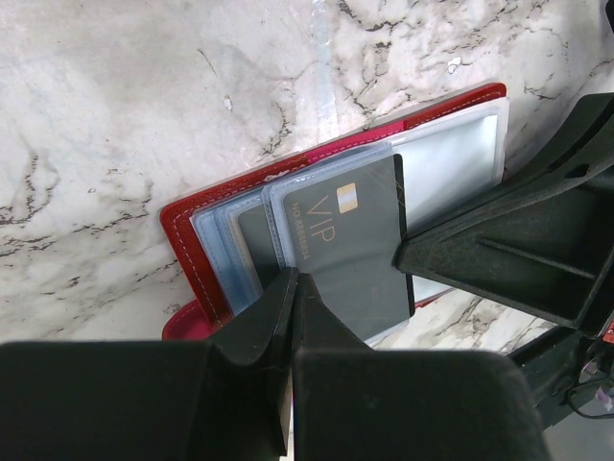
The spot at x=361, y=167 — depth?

Roughly 14.7 centimetres from the viewpoint.

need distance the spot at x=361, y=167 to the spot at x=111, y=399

About 12.8 centimetres, straight-line.

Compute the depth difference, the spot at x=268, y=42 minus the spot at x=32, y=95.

2.1 centimetres more distance.

